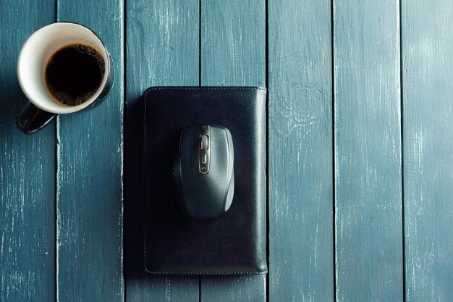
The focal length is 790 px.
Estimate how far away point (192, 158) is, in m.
0.78
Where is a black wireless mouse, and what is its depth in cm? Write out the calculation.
Pixel: (205, 171)
Edge pixels: (203, 219), (205, 125)
Apparent size = √((205 − 203)² + (219 − 125)²) = 94 px
Actual size ≈ 9.3 cm
Distance from the camera = focal length × actual size ÷ apparent size = 790 × 9.3 ÷ 94 = 78.2 cm
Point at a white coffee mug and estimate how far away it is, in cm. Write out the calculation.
Pixel: (37, 70)
Edge pixels: (23, 131), (79, 25)
Apparent size = √((79 − 23)² + (131 − 25)²) = 120 px
Actual size ≈ 12.0 cm
Distance from the camera = focal length × actual size ÷ apparent size = 790 × 12.0 ÷ 120 = 79.0 cm
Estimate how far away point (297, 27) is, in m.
0.86
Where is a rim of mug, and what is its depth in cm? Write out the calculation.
Pixel: (62, 107)
Edge pixels: (27, 38), (90, 103)
Apparent size = √((90 − 27)² + (103 − 38)²) = 91 px
Actual size ≈ 9.0 cm
Distance from the camera = focal length × actual size ÷ apparent size = 790 × 9.0 ÷ 91 = 78.1 cm
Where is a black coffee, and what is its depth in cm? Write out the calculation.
Pixel: (74, 74)
Edge pixels: (56, 101), (92, 47)
Apparent size = √((92 − 56)² + (101 − 47)²) = 65 px
Actual size ≈ 6.6 cm
Distance from the camera = focal length × actual size ÷ apparent size = 790 × 6.6 ÷ 65 = 80.2 cm
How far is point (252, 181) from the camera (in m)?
0.84
